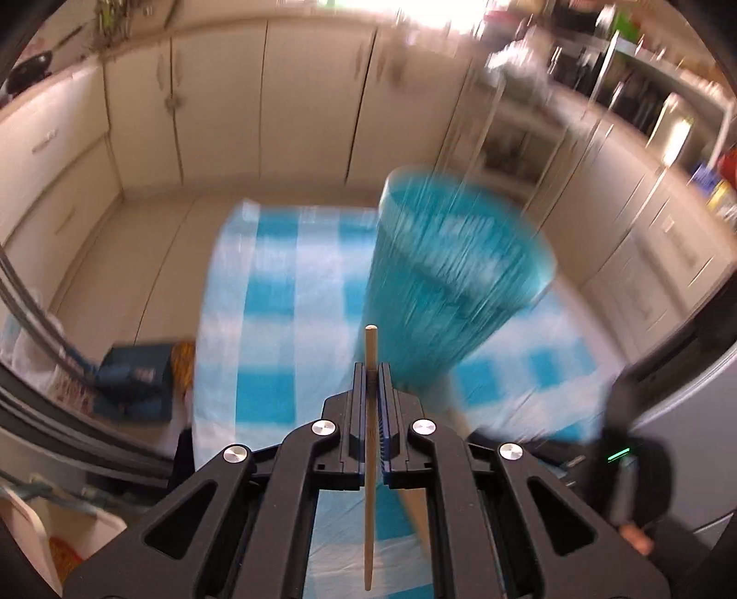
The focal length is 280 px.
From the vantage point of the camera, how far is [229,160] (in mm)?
963

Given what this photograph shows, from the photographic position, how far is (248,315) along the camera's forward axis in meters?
0.285

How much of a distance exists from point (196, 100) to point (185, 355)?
906mm

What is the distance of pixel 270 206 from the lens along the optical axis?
1.074m

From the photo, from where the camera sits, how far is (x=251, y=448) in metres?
0.206

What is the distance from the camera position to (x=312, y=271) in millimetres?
340

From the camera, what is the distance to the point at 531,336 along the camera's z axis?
34.6cm

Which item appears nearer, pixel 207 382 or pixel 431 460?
pixel 431 460

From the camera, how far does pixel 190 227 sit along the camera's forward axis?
3.050ft

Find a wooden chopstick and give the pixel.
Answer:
[370, 461]

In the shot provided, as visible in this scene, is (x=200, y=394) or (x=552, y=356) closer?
(x=200, y=394)

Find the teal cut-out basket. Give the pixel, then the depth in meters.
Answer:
[456, 286], 0.151 meters

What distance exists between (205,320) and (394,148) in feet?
3.364

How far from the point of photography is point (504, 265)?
218 mm

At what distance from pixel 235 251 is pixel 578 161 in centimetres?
110.4

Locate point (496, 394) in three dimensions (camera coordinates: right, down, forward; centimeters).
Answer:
(14.8, 10.7, 28.6)

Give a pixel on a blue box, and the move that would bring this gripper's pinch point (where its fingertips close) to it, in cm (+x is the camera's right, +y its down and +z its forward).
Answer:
(134,383), offset (-43.2, 12.0, 24.9)

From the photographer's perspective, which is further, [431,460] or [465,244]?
[465,244]

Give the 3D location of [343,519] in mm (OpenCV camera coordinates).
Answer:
(-18, 182, 183)

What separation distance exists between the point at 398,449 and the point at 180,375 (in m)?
0.650
